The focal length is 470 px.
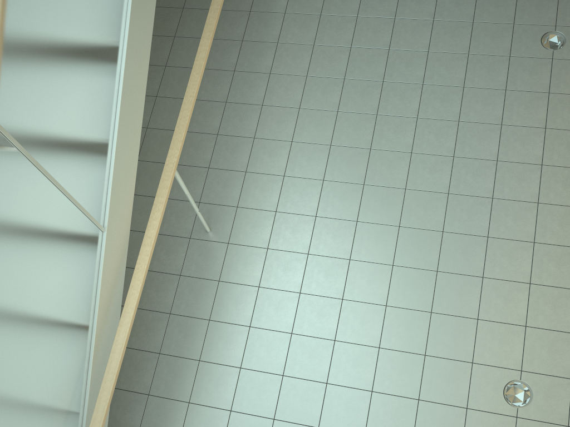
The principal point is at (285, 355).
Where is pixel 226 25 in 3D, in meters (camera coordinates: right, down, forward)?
(-0.53, -2.98, 4.26)

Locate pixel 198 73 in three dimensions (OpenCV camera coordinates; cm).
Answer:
(-57, -185, 311)

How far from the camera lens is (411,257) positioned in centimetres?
353

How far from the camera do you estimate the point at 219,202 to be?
3844 mm

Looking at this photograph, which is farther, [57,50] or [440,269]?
[440,269]

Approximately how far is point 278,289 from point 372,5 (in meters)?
2.72

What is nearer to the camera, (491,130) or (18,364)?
(18,364)

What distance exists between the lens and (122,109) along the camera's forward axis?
100 inches

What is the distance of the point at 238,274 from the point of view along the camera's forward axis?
3.67 m

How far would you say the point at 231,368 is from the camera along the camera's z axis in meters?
3.50

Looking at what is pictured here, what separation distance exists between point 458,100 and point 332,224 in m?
1.45

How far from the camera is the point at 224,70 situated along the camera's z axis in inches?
163

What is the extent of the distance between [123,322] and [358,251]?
5.95 feet

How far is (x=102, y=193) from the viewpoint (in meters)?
2.52

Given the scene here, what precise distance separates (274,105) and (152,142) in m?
1.09

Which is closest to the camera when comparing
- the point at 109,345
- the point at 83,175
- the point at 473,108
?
the point at 83,175

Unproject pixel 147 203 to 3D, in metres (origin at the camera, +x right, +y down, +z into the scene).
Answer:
(-1.14, -1.26, 3.93)

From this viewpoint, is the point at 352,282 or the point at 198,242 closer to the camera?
the point at 352,282

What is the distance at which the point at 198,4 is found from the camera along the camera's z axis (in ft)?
14.3

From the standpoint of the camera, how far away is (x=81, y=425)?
106 inches

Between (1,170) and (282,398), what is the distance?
7.09 feet

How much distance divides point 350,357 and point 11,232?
87.6 inches

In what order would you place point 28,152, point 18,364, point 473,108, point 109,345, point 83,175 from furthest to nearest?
1. point 473,108
2. point 109,345
3. point 83,175
4. point 18,364
5. point 28,152
